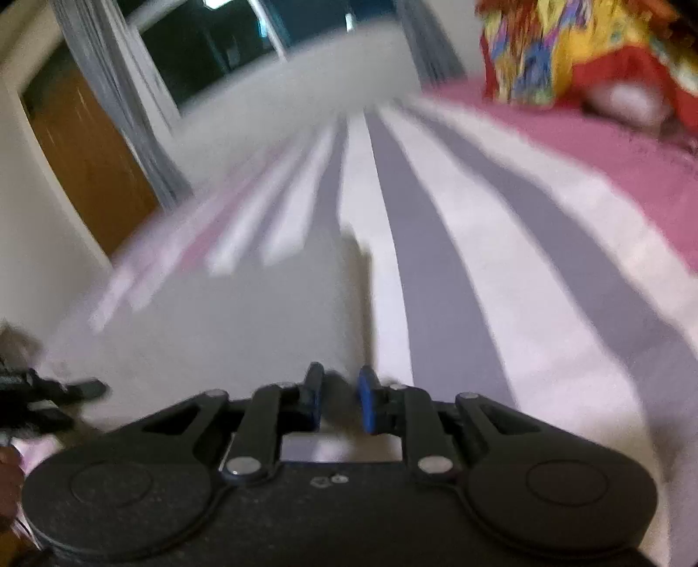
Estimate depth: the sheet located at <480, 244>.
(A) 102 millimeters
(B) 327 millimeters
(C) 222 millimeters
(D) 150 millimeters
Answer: C
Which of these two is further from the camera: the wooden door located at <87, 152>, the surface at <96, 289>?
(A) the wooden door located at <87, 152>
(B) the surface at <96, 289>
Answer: A
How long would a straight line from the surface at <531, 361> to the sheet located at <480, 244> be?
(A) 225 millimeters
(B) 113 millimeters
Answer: B
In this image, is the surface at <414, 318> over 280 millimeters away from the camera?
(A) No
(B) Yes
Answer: A
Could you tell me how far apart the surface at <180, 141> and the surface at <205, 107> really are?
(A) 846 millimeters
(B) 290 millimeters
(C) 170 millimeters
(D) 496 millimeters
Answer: B
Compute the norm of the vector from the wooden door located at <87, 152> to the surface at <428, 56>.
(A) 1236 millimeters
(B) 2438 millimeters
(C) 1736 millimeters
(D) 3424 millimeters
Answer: B
